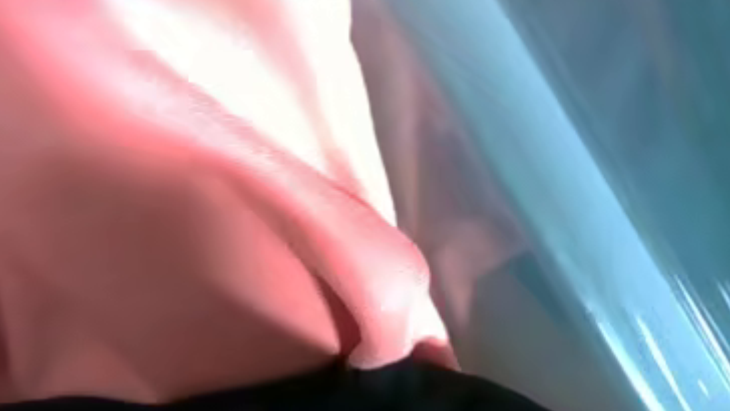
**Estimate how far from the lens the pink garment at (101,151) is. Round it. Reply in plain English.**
I'd estimate 10 centimeters.

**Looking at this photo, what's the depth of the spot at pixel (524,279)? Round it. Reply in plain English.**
The spot at pixel (524,279) sits about 19 centimeters away.

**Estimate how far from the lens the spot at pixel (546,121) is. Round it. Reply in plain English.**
I'd estimate 20 centimeters.

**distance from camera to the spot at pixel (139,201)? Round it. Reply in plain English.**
The camera is 10 centimeters from the spot at pixel (139,201).

